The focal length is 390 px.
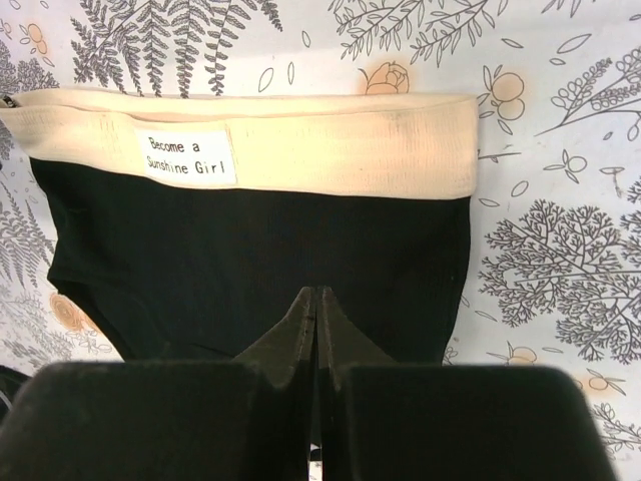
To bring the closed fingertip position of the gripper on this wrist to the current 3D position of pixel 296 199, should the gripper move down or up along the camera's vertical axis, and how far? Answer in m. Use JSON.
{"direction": "up", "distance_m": 0.041}

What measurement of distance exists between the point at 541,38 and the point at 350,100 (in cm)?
7.1

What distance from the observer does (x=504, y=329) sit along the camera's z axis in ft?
0.577

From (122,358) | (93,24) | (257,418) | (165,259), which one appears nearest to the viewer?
(257,418)

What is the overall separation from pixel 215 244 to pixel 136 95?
0.298ft

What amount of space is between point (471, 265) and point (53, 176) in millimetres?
263

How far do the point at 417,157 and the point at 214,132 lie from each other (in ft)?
0.337

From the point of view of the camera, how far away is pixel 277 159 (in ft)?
0.624

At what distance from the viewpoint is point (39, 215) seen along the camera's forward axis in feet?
0.989

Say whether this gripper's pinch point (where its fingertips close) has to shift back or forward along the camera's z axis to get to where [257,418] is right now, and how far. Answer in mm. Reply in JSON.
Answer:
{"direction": "back", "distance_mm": 111}

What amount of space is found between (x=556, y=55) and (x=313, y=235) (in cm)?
11.9

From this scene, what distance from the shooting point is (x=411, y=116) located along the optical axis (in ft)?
0.512

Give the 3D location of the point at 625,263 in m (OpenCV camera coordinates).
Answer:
(0.113, 0.007, 0.144)

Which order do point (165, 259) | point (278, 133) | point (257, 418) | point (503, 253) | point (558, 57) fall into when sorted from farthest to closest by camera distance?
point (165, 259) → point (278, 133) → point (503, 253) → point (558, 57) → point (257, 418)

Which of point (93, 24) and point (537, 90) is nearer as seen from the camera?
point (537, 90)

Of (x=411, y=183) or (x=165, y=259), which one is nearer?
(x=411, y=183)

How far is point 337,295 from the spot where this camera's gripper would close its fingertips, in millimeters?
53

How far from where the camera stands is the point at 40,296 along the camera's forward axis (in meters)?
0.355

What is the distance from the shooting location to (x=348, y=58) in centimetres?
15.7

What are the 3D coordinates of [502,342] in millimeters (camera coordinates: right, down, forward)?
(83, 44, 179)

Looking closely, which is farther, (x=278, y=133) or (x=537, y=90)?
(x=278, y=133)

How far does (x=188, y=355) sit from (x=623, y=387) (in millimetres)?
249

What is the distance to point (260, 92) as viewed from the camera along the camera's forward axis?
18.0 cm

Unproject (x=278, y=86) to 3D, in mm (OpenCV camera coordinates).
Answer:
(-19, -70, 175)

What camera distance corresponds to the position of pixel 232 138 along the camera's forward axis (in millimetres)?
196

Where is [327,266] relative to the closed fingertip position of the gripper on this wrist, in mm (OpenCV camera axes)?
(4, -9, 47)

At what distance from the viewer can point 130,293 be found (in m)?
0.275
